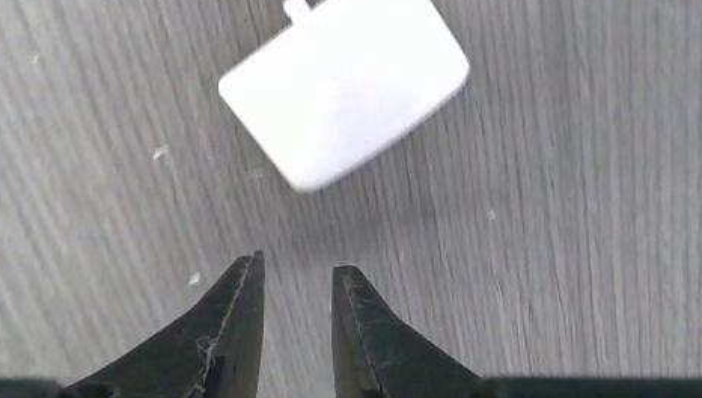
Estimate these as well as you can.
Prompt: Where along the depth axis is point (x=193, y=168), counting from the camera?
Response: approximately 15 centimeters

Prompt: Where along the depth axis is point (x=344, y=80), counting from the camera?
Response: approximately 15 centimeters

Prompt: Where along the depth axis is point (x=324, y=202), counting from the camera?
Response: approximately 16 centimeters

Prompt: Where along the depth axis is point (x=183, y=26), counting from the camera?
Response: approximately 14 centimeters

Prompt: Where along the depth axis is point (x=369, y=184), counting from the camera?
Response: approximately 16 centimeters

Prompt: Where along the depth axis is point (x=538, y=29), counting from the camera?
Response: approximately 16 centimeters

